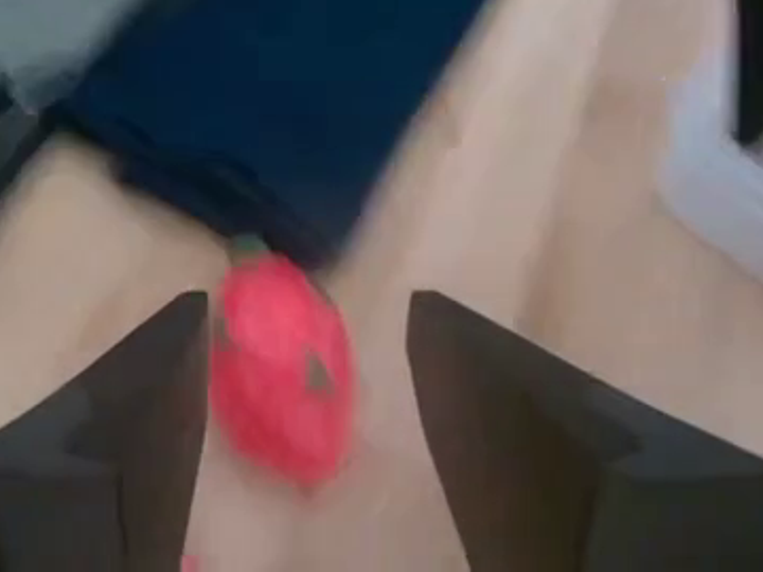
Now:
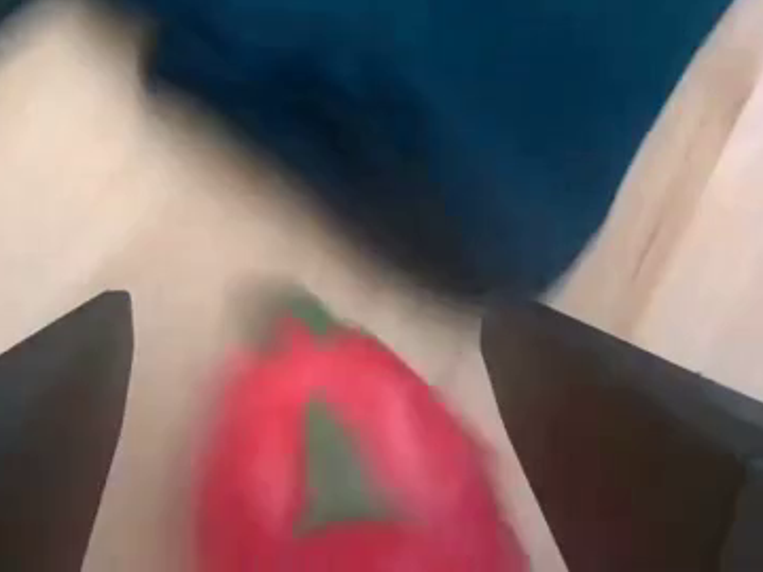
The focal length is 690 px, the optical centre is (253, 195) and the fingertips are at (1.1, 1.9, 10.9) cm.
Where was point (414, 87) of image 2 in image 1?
[258, 166]
